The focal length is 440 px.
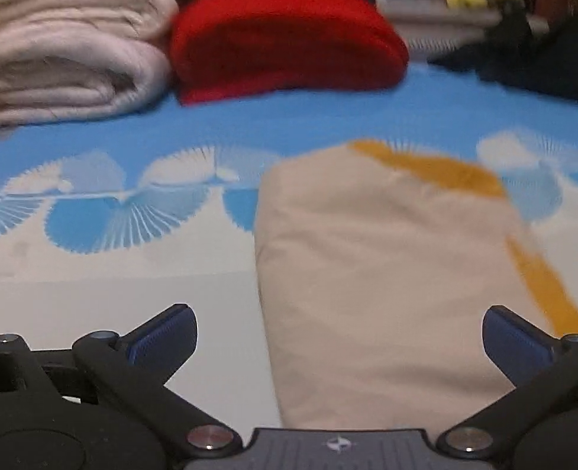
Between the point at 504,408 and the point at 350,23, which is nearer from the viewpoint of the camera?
the point at 504,408

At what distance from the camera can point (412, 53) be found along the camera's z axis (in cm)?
138.1

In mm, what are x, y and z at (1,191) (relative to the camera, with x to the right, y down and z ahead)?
(-572, -73, 738)

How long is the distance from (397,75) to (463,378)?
928 mm

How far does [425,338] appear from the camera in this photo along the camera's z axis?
13.31 inches

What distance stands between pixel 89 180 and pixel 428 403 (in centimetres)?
68.7

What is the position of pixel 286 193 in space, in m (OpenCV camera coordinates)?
(-0.004, -0.047, 0.508)

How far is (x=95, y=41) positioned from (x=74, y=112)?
18.6 centimetres

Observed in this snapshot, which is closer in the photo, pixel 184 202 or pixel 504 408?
pixel 504 408

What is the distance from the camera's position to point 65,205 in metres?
0.686

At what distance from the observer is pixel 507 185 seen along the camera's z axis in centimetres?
67.8

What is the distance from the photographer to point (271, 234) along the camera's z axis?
471mm

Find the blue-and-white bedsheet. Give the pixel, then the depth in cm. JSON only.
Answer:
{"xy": [76, 280], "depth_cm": 53.8}

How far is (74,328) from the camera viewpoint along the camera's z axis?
470 mm

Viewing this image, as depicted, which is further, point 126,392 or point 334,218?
point 334,218

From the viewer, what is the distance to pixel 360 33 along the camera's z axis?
0.968 metres

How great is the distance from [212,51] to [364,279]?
0.777 meters

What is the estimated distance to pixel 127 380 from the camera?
81mm
